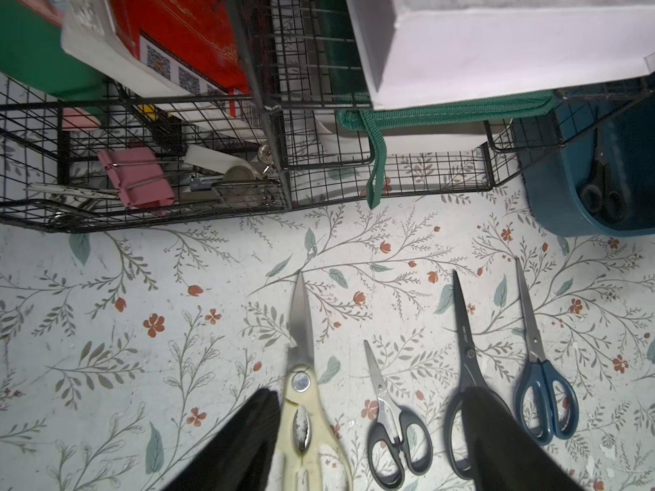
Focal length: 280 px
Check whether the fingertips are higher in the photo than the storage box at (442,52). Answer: no
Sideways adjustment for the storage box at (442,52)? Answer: right 3.0 centimetres
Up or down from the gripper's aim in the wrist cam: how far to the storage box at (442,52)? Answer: up 10.3 centimetres
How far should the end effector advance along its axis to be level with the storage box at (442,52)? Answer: about 7.0 centimetres
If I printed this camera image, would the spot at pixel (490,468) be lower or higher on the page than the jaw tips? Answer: lower
